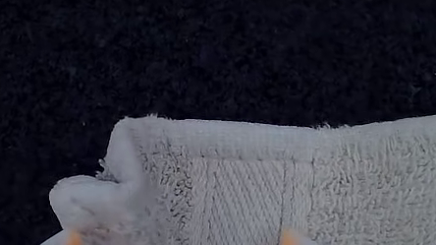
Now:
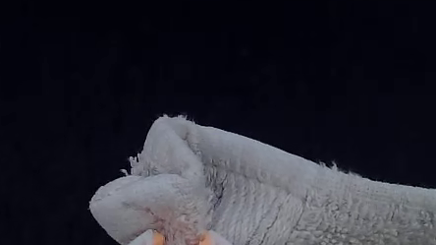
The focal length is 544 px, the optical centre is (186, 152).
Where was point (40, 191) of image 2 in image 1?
out of view
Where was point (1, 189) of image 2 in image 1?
out of view
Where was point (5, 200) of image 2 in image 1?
out of view
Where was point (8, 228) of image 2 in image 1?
out of view
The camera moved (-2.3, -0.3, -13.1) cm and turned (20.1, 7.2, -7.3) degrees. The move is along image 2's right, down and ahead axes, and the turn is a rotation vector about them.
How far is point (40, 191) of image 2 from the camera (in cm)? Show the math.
Same point in image 1: out of view, so can't triangulate
Depth ≈ 24.9 cm
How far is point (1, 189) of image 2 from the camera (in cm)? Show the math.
Same point in image 1: out of view, so can't triangulate
Depth ≈ 24.7 cm
